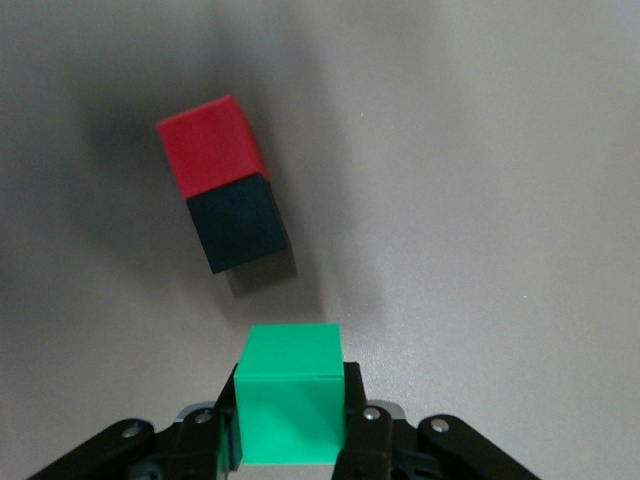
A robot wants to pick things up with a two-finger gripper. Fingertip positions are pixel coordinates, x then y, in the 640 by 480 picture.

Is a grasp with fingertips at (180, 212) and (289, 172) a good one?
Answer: Yes

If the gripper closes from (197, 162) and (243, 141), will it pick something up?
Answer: No

